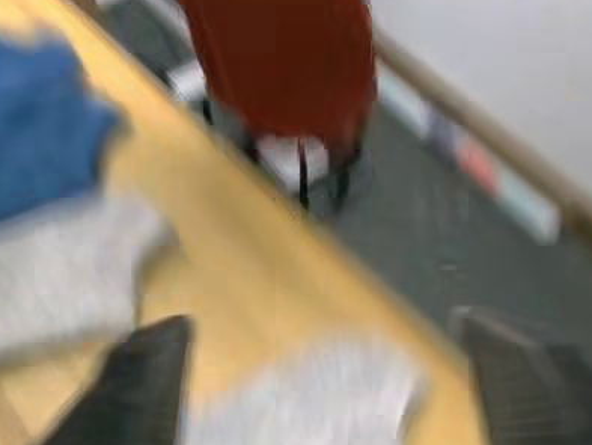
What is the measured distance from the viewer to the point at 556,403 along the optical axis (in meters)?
0.070

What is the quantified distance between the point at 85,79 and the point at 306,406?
11.09 inches

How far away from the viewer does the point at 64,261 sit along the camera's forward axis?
13.19 inches

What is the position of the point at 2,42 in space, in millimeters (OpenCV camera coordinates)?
(-218, -133, 436)

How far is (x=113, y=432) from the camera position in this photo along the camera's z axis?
0.065 metres

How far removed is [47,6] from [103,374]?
19.18 inches

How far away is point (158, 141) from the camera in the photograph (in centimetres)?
40.2

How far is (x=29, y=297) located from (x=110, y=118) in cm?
13.6

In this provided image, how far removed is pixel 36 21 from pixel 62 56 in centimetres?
7.6

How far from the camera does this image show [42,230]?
13.73 inches

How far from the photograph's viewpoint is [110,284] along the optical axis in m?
0.327

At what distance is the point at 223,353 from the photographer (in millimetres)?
310

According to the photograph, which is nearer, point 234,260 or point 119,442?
point 119,442

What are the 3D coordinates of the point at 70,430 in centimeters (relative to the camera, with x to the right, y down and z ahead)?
(-2.7, 2.4, 6.7)

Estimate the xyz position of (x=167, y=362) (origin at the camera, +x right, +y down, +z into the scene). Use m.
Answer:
(-0.018, 0.020, 0.082)

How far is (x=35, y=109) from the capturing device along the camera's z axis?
39.6cm

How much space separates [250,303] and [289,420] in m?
0.072

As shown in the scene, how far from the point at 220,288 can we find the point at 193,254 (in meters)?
0.030

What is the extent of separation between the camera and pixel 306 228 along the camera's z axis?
1.195 feet

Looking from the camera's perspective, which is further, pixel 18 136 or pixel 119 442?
pixel 18 136
